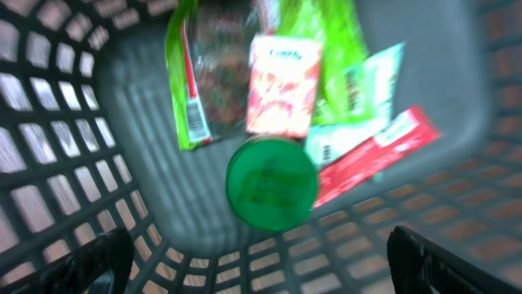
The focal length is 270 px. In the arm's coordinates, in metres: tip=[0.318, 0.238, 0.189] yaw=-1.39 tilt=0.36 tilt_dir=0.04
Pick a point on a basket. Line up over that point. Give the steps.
Basket: pixel (99, 175)
Going straight down, the gripper lands at: (253, 185)
Error right in the picture ≈ -0.121 m
Error up in the picture ≈ 0.002 m
Picture right, in the arm's axes = (cos(yaw), sin(yaw)) = (cos(-1.39), sin(-1.39)) = (0.180, -0.984)
Picture up, in the arm's axes = (-sin(yaw), cos(yaw)) = (0.984, 0.180)
Move = error right × picture right + error up × picture up = -0.121 × (0.180, -0.984) + 0.002 × (0.984, 0.180) = (-0.020, 0.119) m
Target = tip + move = (0.318, 0.238) + (-0.020, 0.119) = (0.298, 0.357) m
Length of the move = √((-0.020)² + 0.119²) = 0.121 m
Lined up to begin with (within 0.02 m)? 0.121 ≥ 0.02, so no
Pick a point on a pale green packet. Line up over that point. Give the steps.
Pale green packet: pixel (334, 139)
Going straight down, the gripper lands at: (253, 185)
Error right in the picture ≈ 0.074 m
Error up in the picture ≈ 0.028 m
Picture right, in the arm's axes = (cos(yaw), sin(yaw)) = (cos(-1.39), sin(-1.39)) = (0.180, -0.984)
Picture up, in the arm's axes = (-sin(yaw), cos(yaw)) = (0.984, 0.180)
Move = error right × picture right + error up × picture up = 0.074 × (0.180, -0.984) + 0.028 × (0.984, 0.180) = (0.041, -0.068) m
Target = tip + move = (0.318, 0.238) + (0.041, -0.068) = (0.359, 0.170) m
Length of the move = √(0.041² + (-0.068)²) = 0.079 m
Lined up to begin with (within 0.02 m)? 0.079 ≥ 0.02, so no
